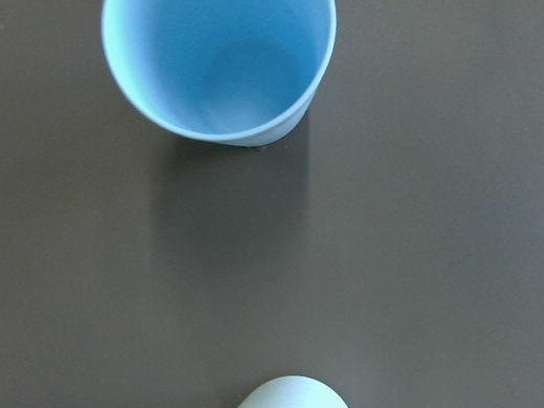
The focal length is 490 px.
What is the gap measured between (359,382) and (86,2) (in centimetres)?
23.3

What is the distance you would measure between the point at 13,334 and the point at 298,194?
0.160m

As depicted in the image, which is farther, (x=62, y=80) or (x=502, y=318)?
(x=62, y=80)

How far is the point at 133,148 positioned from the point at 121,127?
0.48 inches

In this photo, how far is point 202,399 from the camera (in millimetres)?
237

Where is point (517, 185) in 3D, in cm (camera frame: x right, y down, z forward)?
(11.6, -0.9, 22.7)

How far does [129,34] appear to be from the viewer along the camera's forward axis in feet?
0.587

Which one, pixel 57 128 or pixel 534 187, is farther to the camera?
pixel 57 128

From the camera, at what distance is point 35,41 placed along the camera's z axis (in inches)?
9.99

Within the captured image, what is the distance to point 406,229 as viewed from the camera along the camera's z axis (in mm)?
231

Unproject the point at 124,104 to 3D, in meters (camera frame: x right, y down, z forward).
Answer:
(-0.074, -0.050, 0.248)

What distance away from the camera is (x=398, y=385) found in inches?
8.97

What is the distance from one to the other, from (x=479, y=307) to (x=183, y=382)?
5.78 inches

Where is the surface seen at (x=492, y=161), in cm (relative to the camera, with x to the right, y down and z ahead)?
(10.5, -2.0, 22.8)

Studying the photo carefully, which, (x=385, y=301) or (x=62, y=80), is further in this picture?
(x=62, y=80)

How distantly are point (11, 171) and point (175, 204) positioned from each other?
8.7 cm

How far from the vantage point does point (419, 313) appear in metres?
0.228

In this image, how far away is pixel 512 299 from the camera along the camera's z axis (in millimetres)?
224

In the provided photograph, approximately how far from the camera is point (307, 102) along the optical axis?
0.174 m

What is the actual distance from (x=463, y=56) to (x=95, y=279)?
210mm

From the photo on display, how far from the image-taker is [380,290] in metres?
0.231
